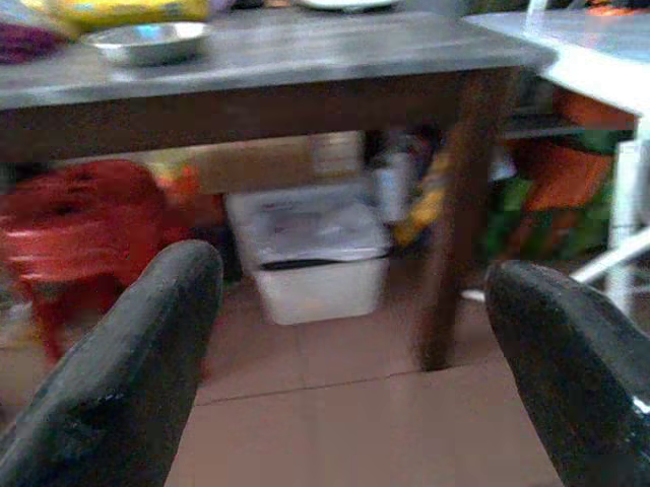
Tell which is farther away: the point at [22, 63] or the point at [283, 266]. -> point at [283, 266]
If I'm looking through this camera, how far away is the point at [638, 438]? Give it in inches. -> 2.3
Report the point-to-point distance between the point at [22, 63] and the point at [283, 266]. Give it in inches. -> 23.5
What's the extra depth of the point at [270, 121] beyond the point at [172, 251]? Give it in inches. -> 17.4
